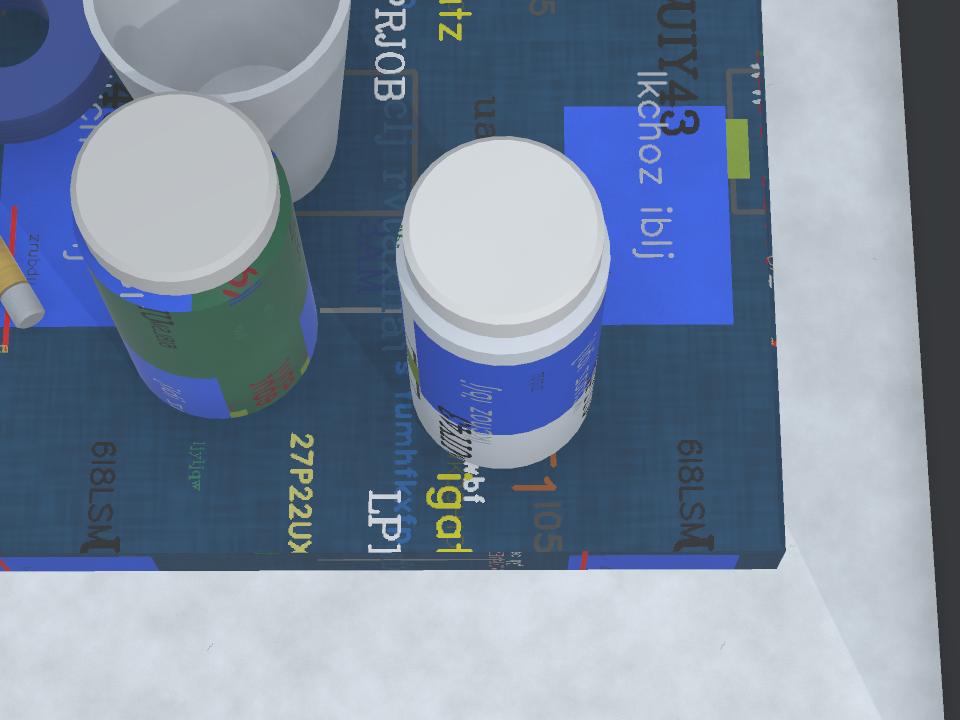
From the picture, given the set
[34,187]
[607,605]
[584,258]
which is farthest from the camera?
[607,605]

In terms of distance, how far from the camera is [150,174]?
64.2 centimetres

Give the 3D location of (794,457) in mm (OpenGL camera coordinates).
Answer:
(233, -72, -1693)

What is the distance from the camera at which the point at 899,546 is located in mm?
1671

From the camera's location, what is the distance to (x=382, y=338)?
30.12 inches

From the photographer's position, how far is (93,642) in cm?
165.3

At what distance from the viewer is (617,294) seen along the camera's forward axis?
769 millimetres

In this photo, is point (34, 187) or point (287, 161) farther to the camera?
point (34, 187)

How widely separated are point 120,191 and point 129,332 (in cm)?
6.2

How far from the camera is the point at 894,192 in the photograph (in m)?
1.759

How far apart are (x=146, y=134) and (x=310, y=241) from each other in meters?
0.137

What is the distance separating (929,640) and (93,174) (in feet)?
3.692

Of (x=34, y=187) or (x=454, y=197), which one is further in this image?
(x=34, y=187)

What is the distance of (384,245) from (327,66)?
103mm

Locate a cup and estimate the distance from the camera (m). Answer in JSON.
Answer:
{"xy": [240, 62], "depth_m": 0.790}

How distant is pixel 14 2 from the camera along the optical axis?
2.624ft

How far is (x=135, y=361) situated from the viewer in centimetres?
73.0

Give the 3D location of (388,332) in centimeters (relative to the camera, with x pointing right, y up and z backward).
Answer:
(-3.1, 0.9, -76.6)
